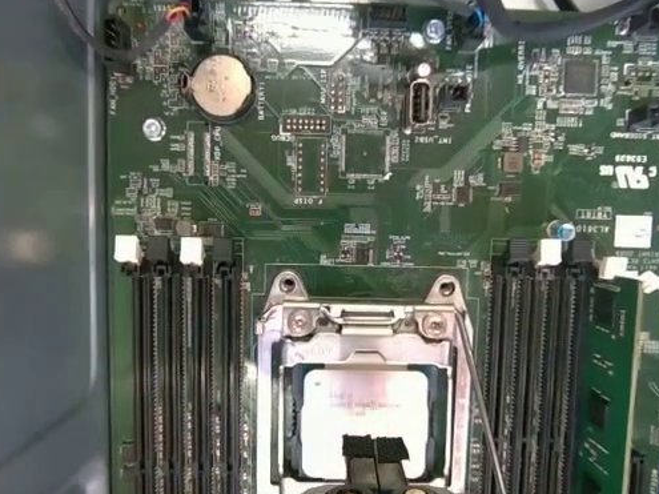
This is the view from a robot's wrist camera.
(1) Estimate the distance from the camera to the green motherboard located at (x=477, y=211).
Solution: about 18.6 cm
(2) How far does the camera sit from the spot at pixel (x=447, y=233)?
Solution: about 18.7 cm
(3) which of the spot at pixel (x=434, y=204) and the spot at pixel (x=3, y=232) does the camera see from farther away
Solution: the spot at pixel (x=434, y=204)
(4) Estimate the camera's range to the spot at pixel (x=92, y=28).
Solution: about 17.5 cm
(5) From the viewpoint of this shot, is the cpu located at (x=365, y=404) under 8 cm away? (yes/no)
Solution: no
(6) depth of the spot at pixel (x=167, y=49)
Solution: about 18.3 cm
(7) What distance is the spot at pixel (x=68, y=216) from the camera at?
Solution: about 16.6 cm
